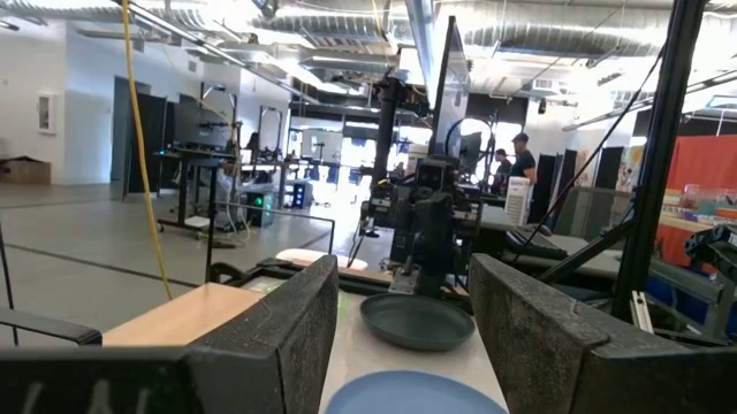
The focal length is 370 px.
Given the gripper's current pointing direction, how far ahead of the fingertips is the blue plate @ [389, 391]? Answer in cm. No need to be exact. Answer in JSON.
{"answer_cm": 24}

